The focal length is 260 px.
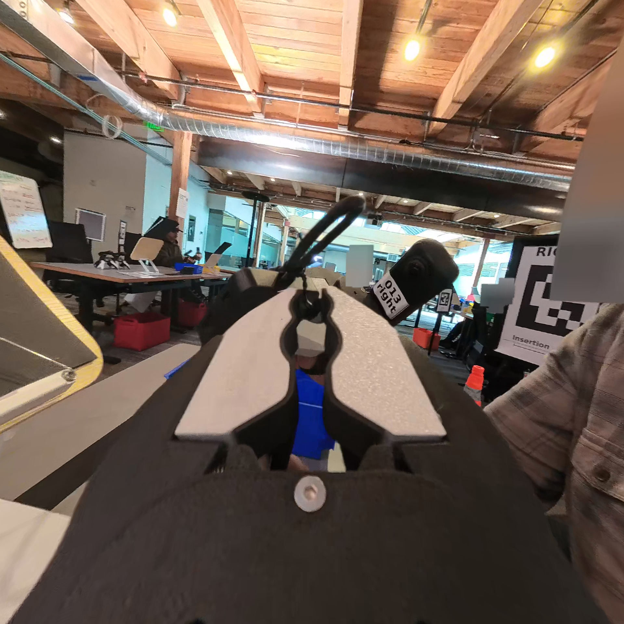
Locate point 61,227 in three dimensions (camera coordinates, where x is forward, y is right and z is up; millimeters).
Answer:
(2490, -2385, 805)

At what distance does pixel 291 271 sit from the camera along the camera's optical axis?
0.454 ft

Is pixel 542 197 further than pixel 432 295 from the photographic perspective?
Yes

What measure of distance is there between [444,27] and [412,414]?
12.405 ft

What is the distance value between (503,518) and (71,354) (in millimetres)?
371

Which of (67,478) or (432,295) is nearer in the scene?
(432,295)

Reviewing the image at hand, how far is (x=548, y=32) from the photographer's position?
228.9 cm

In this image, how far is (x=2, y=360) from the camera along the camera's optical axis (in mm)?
222

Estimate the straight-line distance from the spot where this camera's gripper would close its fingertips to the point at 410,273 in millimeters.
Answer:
124

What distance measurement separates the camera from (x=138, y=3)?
2776mm

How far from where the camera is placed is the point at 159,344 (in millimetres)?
2708

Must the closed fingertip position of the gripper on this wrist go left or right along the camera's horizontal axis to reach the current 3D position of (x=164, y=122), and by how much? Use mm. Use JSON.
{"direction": "left", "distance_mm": 2096}

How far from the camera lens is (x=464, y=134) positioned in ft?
11.985

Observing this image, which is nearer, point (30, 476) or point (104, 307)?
point (30, 476)

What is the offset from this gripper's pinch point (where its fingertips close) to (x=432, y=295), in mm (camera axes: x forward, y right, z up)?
(78, 101, 4)

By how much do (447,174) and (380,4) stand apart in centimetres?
229.3

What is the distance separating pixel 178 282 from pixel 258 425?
121.13 inches

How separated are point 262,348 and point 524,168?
4.670m

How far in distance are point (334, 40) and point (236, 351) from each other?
4.016 meters

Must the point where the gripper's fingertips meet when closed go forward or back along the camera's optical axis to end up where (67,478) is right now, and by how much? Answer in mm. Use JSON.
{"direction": "forward", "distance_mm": 191}

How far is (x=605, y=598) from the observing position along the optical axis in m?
0.227

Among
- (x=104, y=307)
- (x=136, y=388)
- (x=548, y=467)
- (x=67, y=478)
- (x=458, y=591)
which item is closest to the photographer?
(x=458, y=591)

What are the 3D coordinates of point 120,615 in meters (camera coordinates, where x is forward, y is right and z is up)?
(0.037, -0.027, -0.042)

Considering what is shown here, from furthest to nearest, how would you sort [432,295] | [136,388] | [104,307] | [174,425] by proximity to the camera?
1. [104,307]
2. [136,388]
3. [432,295]
4. [174,425]

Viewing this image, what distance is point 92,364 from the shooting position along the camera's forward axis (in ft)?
0.969

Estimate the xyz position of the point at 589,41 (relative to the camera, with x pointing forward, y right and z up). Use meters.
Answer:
(2.301, 2.441, 2.381)

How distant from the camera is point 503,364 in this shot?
233.4 cm
